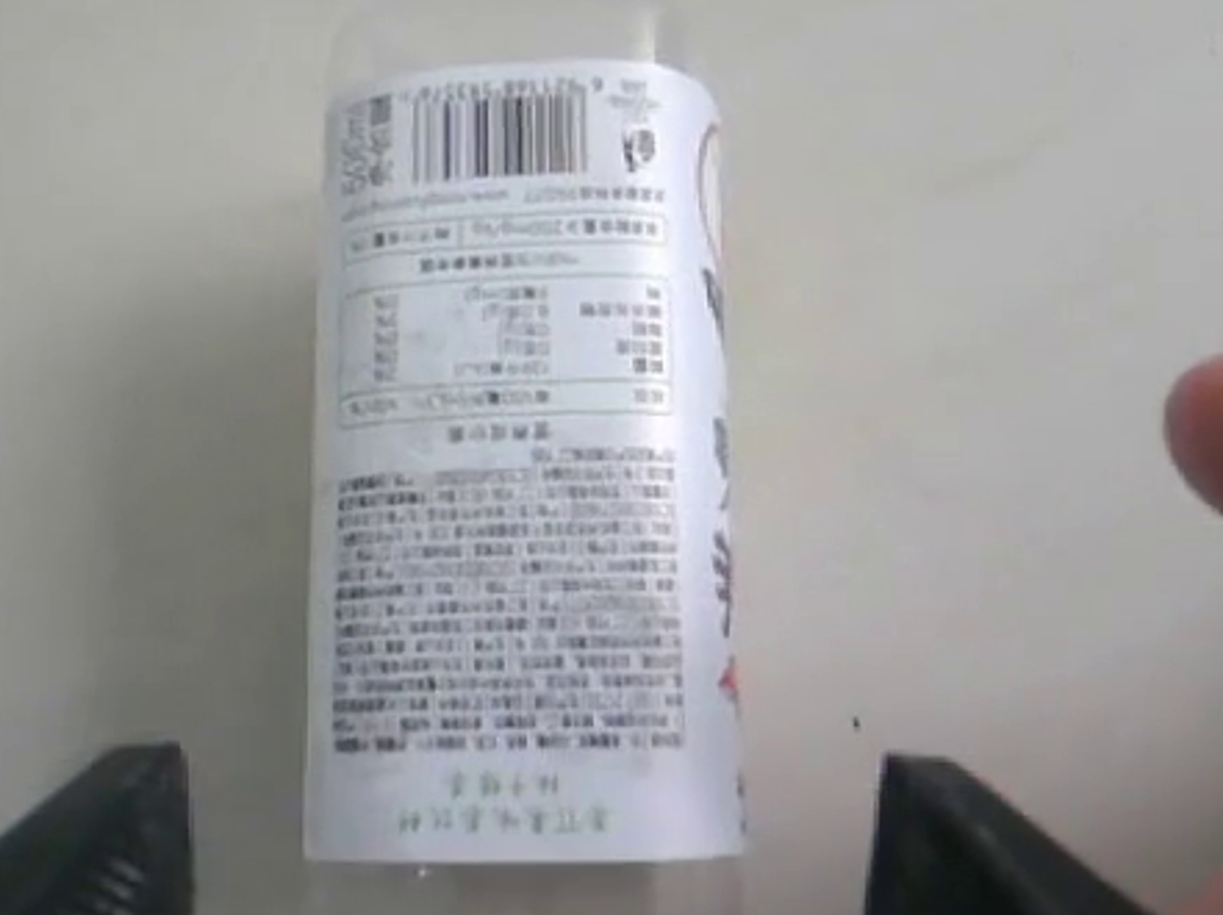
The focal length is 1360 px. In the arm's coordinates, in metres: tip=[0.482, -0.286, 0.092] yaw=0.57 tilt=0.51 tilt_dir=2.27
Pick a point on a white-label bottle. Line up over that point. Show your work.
White-label bottle: pixel (525, 791)
Where the gripper would land: (574, 800)
Offset right in the picture ≈ -0.007 m
Offset up in the picture ≈ 0.001 m
Picture right, in the arm's axes = (cos(yaw), sin(yaw)) = (cos(0.57), sin(0.57)) = (0.842, 0.540)
Picture up, in the arm's axes = (-sin(yaw), cos(yaw)) = (-0.540, 0.842)
Move = offset right × picture right + offset up × picture up = -0.007 × (0.842, 0.540) + 0.001 × (-0.540, 0.842) = (-0.006, -0.003) m
New position = tip + move = (0.482, -0.286) + (-0.006, -0.003) = (0.476, -0.289) m
Distance to move = √((-0.006)² + (-0.003)²) = 0.007 m
Already lined up (within 0.02 m)? 0.007 < 0.02, so yes
